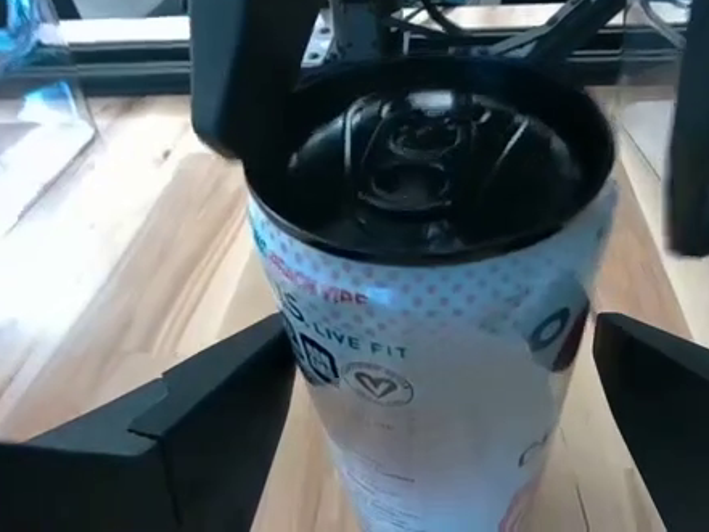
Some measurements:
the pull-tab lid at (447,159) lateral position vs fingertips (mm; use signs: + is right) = -3
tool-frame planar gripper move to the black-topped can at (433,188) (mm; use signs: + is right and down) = [-6, -36]
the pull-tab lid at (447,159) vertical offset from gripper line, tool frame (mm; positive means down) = -40
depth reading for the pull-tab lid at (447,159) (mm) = 85
